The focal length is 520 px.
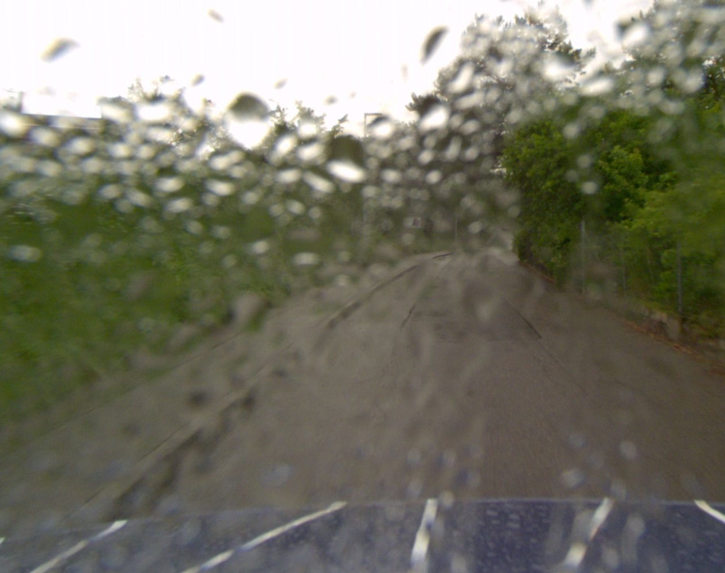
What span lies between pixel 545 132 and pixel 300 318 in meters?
7.59

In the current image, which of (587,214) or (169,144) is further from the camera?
(169,144)

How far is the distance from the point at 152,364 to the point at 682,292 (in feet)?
21.2

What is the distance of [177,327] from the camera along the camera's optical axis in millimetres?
7537

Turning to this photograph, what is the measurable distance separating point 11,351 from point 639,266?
7.71m

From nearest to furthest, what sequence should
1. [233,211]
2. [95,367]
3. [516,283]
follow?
[95,367], [233,211], [516,283]

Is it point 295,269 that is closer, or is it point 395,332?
point 395,332

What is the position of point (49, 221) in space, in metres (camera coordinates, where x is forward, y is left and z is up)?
(8.42, 4.56, 1.02)

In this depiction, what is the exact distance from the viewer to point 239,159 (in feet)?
103

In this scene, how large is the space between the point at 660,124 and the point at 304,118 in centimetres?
2151

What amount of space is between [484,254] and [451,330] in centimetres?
2499

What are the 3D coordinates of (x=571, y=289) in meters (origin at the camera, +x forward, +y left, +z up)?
(11.72, -4.95, -0.08)

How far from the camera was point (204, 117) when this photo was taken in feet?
70.7

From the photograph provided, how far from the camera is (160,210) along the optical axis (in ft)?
38.0

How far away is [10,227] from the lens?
24.2 feet

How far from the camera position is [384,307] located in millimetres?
11667

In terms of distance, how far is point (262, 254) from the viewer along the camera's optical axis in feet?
43.0

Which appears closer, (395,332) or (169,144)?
(395,332)

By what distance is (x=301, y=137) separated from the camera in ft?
89.7

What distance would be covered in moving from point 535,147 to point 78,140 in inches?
631

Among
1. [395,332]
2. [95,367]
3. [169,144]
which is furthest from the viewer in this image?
[169,144]

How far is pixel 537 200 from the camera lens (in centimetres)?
1285

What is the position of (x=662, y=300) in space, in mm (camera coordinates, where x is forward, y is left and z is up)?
(6801, -4194, -206)
